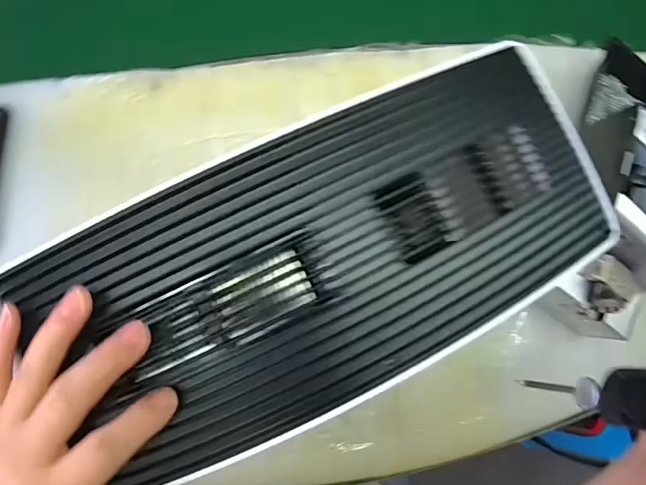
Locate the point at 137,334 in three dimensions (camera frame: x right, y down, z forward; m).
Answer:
(-0.083, 0.042, 0.205)

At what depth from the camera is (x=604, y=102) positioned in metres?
0.50

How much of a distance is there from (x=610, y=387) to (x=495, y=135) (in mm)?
155

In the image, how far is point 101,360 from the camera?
193 mm

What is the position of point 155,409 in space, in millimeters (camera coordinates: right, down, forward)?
(-73, 75, 198)

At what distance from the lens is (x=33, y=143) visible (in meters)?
0.41

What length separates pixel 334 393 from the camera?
230 mm

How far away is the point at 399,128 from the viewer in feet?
0.82

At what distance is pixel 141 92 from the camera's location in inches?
17.02

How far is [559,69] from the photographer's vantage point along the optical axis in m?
0.48

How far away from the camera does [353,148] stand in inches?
9.59

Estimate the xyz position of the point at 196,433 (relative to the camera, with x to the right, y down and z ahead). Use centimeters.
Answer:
(-6.0, 9.4, 21.8)

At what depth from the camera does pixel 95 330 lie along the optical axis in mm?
220
